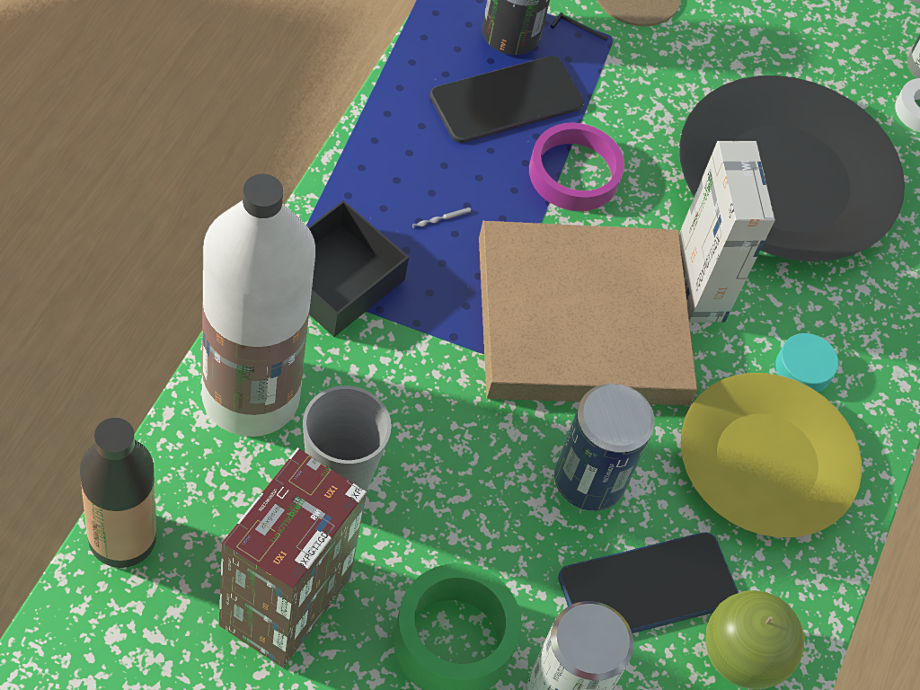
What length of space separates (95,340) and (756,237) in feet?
3.993

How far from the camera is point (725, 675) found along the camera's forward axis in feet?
4.827

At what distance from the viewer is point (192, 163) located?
268.2 cm

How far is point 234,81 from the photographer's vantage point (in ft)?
9.105

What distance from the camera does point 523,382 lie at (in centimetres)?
159.5

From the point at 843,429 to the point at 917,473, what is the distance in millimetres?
990

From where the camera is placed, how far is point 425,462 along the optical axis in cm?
157.6

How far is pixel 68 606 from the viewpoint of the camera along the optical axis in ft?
4.799

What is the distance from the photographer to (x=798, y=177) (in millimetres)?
1796

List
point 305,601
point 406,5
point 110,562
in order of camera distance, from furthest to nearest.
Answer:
point 406,5 > point 110,562 > point 305,601

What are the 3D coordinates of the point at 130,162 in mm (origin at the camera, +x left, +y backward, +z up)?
(498, -2669, 277)

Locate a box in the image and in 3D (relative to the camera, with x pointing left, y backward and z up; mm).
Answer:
(724, 230), at (-236, -1575, 102)

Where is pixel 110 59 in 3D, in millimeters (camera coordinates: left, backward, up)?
(549, -2765, 447)

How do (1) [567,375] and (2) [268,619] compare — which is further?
(1) [567,375]

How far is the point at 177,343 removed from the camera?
2.517 metres

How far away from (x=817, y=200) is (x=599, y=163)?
0.224 metres

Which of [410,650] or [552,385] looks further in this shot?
[552,385]

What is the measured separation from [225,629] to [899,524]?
133.5cm

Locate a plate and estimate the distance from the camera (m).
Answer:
(804,163), 1.806 m
